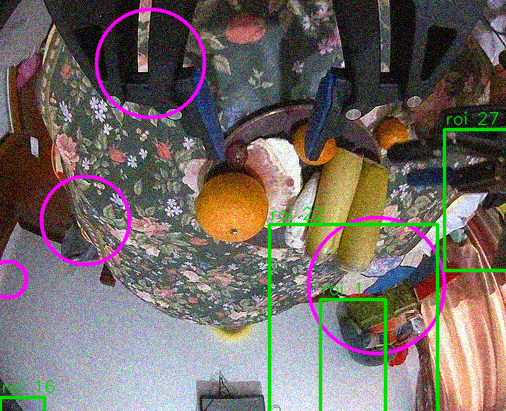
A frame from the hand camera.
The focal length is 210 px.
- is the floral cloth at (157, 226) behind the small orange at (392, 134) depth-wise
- yes
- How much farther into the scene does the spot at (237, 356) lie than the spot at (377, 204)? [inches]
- approximately 37.4 inches
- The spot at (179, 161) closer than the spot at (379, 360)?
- yes
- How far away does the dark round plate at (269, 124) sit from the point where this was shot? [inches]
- approximately 6.5 inches
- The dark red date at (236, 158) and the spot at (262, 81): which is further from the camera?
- the dark red date at (236, 158)
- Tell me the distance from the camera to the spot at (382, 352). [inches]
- approximately 43.9 inches
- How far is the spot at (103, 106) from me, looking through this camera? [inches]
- approximately 6.1 inches
